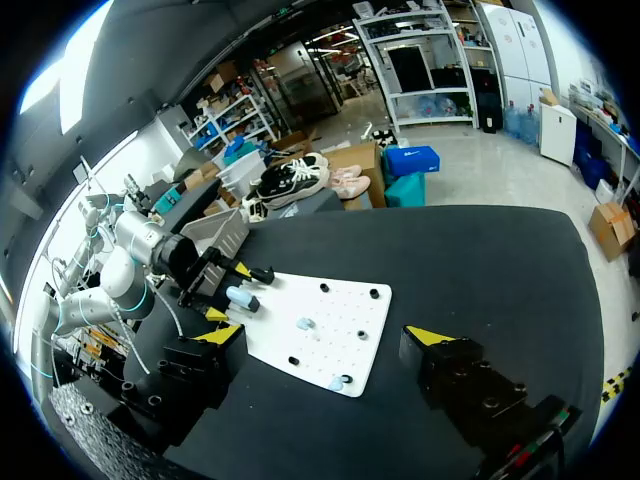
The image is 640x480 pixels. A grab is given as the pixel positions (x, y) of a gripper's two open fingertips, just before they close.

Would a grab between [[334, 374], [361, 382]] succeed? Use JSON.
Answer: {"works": true}

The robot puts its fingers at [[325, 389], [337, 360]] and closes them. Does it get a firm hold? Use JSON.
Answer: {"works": false, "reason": "misses"}

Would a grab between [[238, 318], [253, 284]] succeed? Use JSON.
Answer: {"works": true}

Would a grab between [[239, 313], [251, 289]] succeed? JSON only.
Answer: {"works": true}

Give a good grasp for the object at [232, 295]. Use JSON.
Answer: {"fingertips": [[239, 312], [251, 290]]}

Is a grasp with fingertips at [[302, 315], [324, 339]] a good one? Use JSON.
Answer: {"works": true}

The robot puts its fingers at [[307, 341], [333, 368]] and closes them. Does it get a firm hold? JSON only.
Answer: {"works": false, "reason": "misses"}

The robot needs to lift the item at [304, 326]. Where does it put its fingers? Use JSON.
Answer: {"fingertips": [[296, 331], [322, 327]]}

